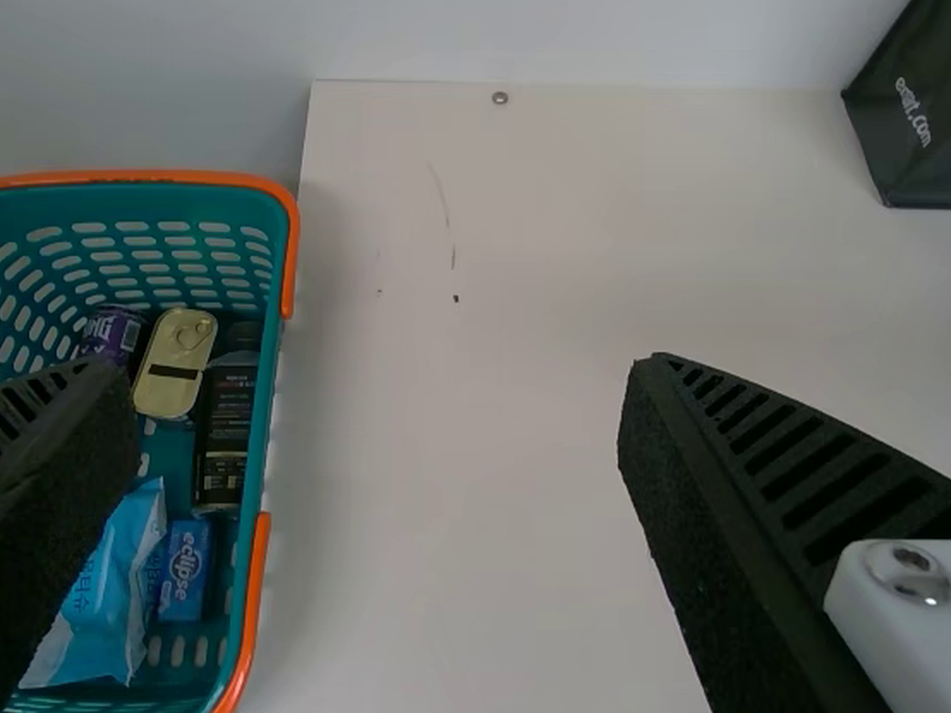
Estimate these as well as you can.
Please tell me the depth of the small blue box as seen from the camera.
[A] 21 centimeters
[B] 52 centimeters
[C] 33 centimeters
Answer: [B]
Edge to edge, how wide is the small blue box?
[A] 4 centimeters
[B] 5 centimeters
Answer: [A]
What is the distance between the camera and the wet wipes pack?
[A] 89 centimeters
[B] 49 centimeters
Answer: [B]
How long do you think the small blue box is?
[A] 8 centimeters
[B] 2 centimeters
[C] 4 centimeters
Answer: [A]
